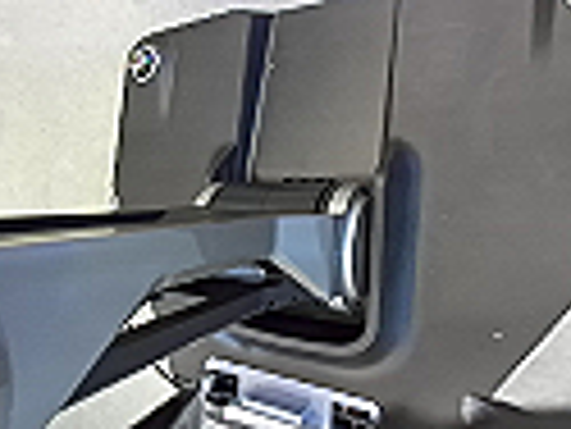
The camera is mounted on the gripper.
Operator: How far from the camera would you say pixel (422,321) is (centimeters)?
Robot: Pixel (422,321) appears at a camera distance of 39.3 centimetres.
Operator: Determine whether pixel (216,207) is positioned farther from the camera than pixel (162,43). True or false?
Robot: false
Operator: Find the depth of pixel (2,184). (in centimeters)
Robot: Relative to the camera, pixel (2,184) sits at a depth of 122.4 centimetres.
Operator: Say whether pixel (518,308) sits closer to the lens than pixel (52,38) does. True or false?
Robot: true
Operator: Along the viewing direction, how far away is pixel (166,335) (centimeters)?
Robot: From where the picture was taken, pixel (166,335) is about 22.9 centimetres away.
